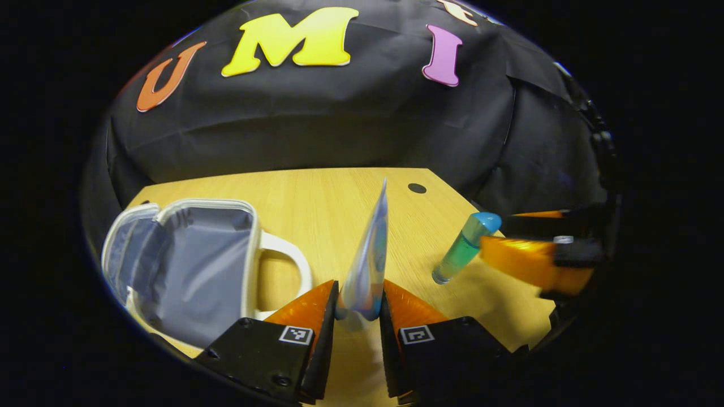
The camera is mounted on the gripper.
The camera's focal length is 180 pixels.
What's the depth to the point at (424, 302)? Maybe 10.1 centimeters.
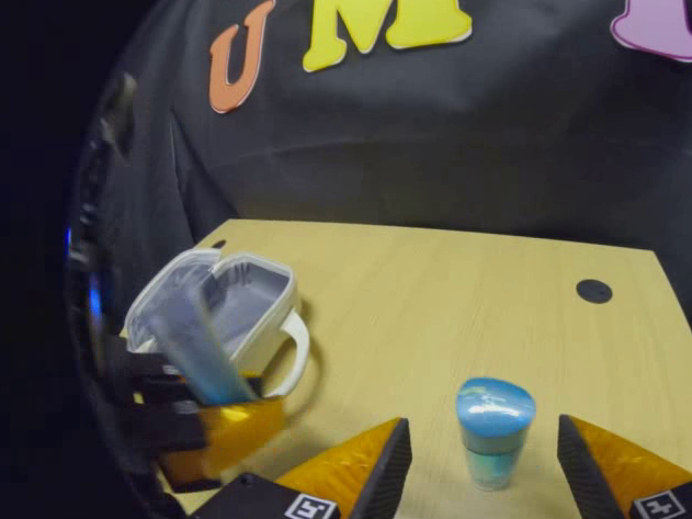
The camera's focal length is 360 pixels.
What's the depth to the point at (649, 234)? Maybe 48.6 centimeters.
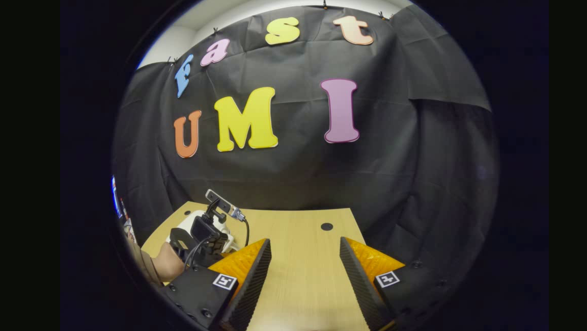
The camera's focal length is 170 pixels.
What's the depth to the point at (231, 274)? Maybe 8.0 centimeters.
